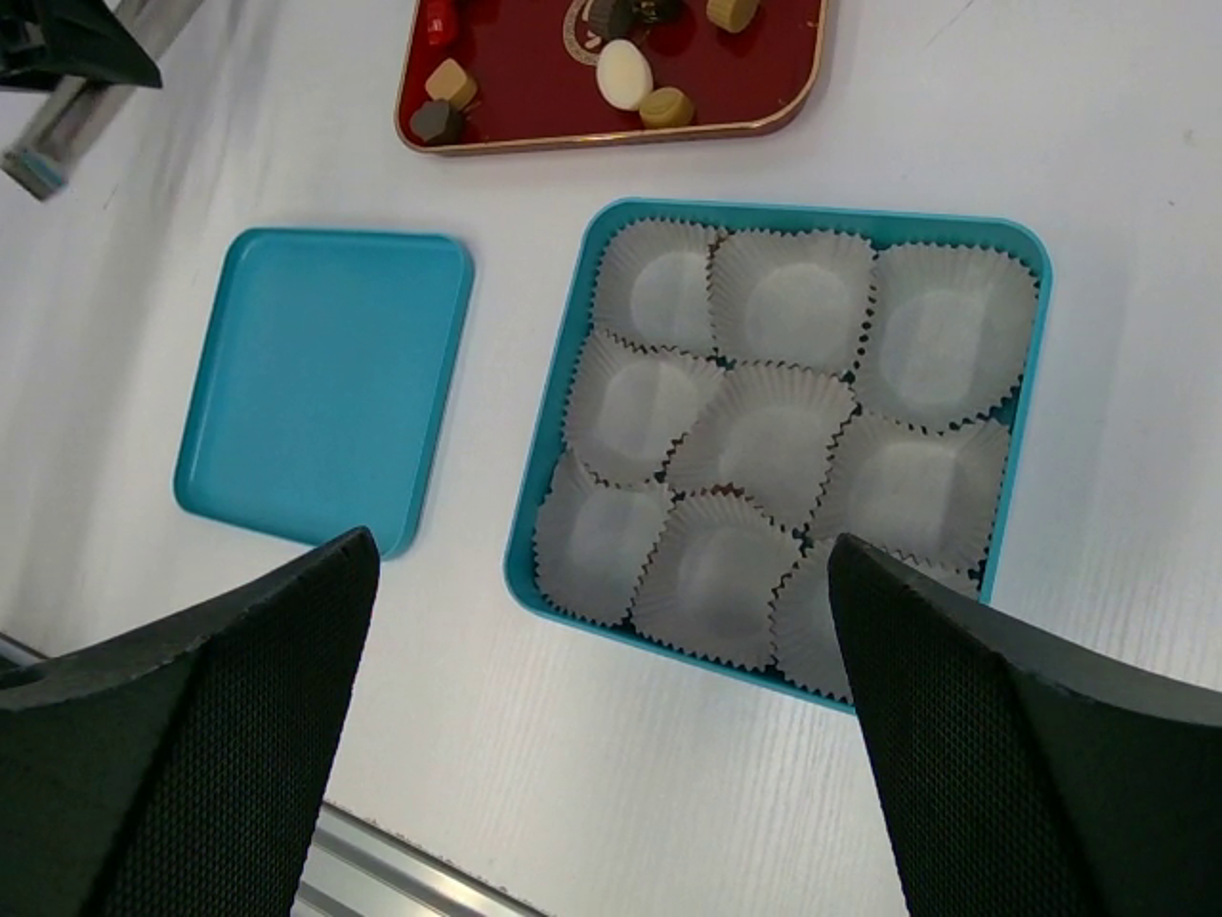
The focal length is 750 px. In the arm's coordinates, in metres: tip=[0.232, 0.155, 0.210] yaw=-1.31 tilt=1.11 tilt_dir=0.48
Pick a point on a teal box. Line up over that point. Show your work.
Teal box: at (884, 228)
Spot straight below the gripper: (772, 578)
Offset right in the image ≈ 0.052 m
Offset up in the image ≈ 0.135 m
Image right, in the arm's axes = (cos(yaw), sin(yaw)) = (cos(-1.31), sin(-1.31)) = (0.258, -0.966)
Image up, in the arm's axes = (-sin(yaw), cos(yaw)) = (0.966, 0.258)
Move = offset right · image right + offset up · image up = 0.052 · (0.258, -0.966) + 0.135 · (0.966, 0.258) = (0.144, -0.015) m
Goal = tip + move = (0.232, 0.155) + (0.144, -0.015) = (0.376, 0.140) m
Distance to move = √(0.144² + (-0.015)²) = 0.145 m
Lined up already (within 0.02 m)? 0.145 ≥ 0.02, so no
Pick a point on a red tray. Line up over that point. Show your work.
Red tray: at (527, 52)
Spot straight below the gripper: (772, 578)
Offset right in the image ≈ -0.132 m
Offset up in the image ≈ 0.295 m
Image right, in the arm's axes = (cos(yaw), sin(yaw)) = (cos(-1.31), sin(-1.31)) = (0.258, -0.966)
Image up, in the arm's axes = (-sin(yaw), cos(yaw)) = (0.966, 0.258)
Move = offset right · image right + offset up · image up = -0.132 · (0.258, -0.966) + 0.295 · (0.966, 0.258) = (0.251, 0.204) m
Goal = tip + move = (0.232, 0.155) + (0.251, 0.204) = (0.483, 0.359) m
Distance to move = √(0.251² + 0.204²) = 0.323 m
Lined up already (within 0.02 m)? 0.323 ≥ 0.02, so no
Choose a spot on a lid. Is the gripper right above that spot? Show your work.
Lid: at (337, 325)
Spot straight below the gripper: (772, 578)
Offset right in the image ≈ -0.259 m
Offset up in the image ≈ 0.151 m
Image right, in the arm's axes = (cos(yaw), sin(yaw)) = (cos(-1.31), sin(-1.31)) = (0.258, -0.966)
Image up, in the arm's axes = (-sin(yaw), cos(yaw)) = (0.966, 0.258)
Move = offset right · image right + offset up · image up = -0.259 · (0.258, -0.966) + 0.151 · (0.966, 0.258) = (0.079, 0.289) m
Goal = tip + move = (0.232, 0.155) + (0.079, 0.289) = (0.311, 0.444) m
Distance to move = √(0.079² + 0.289²) = 0.300 m
Lined up (within 0.02 m)? 0.300 ≥ 0.02, so no
